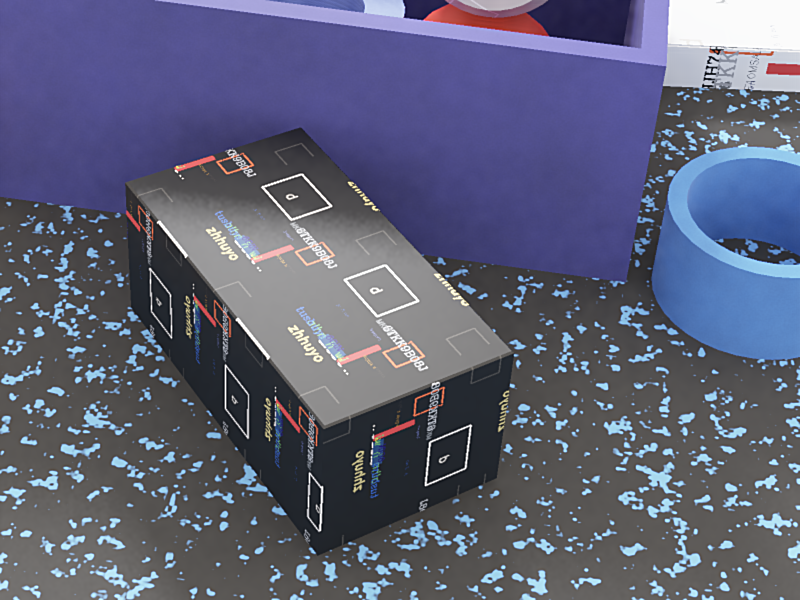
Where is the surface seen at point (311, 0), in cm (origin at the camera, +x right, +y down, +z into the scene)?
(-4.5, -15.1, 92.9)

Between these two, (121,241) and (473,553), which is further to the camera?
(121,241)

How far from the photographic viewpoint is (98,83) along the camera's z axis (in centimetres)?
81.7

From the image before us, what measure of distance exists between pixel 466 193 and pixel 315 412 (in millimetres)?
190

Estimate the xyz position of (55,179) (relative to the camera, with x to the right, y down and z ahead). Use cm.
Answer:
(-16.1, -5.6, 85.6)

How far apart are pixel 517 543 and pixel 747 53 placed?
35.0 centimetres

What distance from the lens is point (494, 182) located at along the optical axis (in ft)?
2.697

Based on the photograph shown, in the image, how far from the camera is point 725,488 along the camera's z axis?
755 millimetres

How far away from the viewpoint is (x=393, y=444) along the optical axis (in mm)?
697

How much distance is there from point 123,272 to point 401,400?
0.663 ft

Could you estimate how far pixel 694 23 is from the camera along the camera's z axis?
3.184 feet

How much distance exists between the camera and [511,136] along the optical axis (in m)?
0.804

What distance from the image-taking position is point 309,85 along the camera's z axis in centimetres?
80.1

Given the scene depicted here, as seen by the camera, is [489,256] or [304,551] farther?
[489,256]

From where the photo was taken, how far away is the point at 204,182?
770 millimetres

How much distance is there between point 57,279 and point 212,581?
18.9cm

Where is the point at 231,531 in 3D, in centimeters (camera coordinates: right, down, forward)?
(-6.6, 9.1, 72.1)

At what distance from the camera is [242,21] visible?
0.784 meters

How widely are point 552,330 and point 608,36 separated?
23.0 centimetres

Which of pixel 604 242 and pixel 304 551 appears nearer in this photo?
pixel 304 551

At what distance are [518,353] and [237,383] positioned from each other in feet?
0.464
